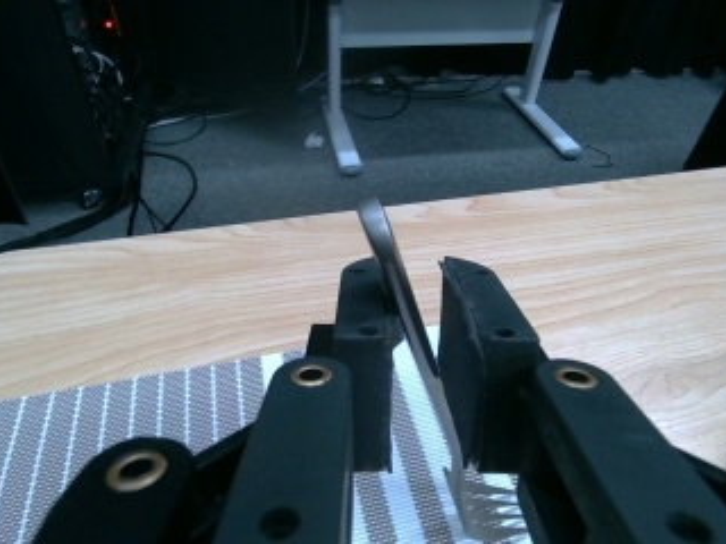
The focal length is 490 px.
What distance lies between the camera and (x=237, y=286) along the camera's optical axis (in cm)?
29.8

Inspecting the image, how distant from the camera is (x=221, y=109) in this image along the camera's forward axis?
1.744 m

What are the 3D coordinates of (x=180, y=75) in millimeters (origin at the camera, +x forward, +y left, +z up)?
(1589, 590, 633)

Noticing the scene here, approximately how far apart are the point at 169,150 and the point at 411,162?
761 mm

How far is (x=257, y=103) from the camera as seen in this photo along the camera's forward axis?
1518mm

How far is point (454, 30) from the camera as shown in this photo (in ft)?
5.375

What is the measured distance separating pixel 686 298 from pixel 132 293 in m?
0.338

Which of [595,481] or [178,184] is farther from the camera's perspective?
[178,184]

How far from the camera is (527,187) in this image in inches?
58.52

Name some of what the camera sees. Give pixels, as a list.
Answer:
- fork (418, 341)

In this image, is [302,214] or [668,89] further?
[668,89]

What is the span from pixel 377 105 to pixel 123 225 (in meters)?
0.999

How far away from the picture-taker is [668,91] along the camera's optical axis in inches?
80.37

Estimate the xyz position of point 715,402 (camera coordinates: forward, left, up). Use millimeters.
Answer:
(251, -182, -68)

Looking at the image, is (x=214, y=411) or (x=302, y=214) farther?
(x=302, y=214)

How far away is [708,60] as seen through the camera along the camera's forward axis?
7.047ft

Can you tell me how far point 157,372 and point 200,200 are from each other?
1194 millimetres

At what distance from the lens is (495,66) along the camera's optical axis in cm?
202.8
